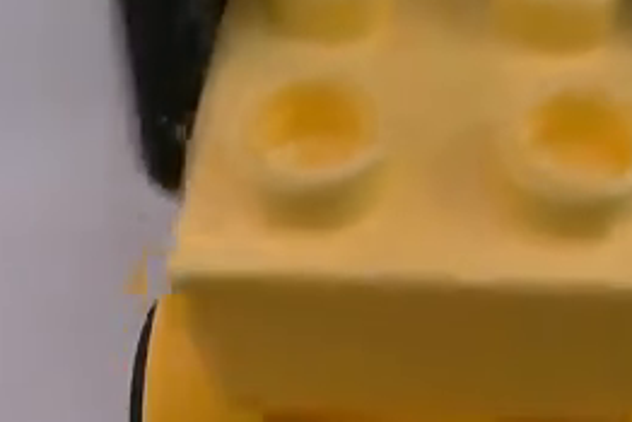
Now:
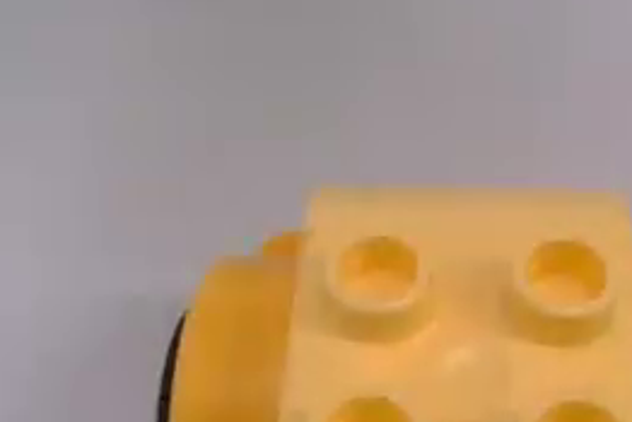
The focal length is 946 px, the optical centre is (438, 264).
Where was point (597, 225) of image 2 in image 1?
moved
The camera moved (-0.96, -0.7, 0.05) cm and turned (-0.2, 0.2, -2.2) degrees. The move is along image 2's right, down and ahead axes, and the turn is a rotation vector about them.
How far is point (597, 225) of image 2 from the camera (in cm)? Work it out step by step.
In image 1: it moved, so can't triangulate
Depth ≈ 9.0 cm
